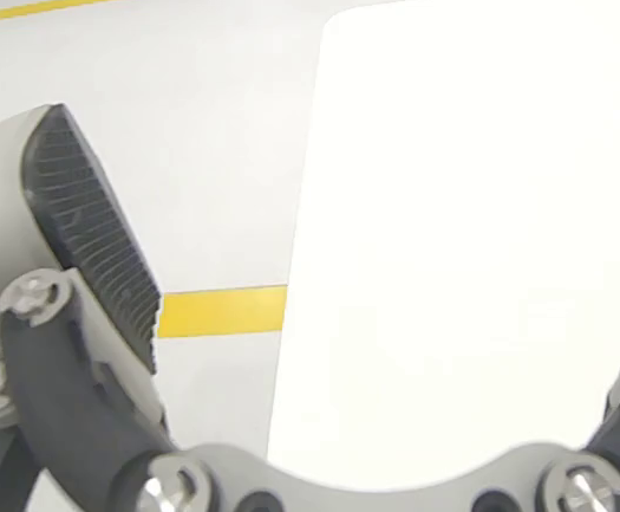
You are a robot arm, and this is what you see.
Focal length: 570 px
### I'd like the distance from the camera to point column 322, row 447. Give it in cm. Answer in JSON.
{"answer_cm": 29.7}

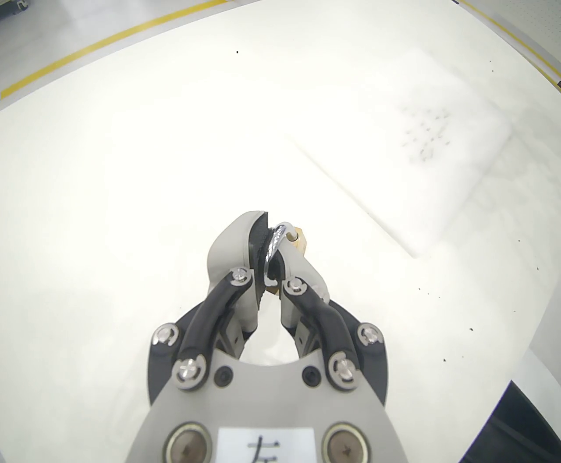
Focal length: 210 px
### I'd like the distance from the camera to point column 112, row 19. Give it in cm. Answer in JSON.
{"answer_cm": 131.1}

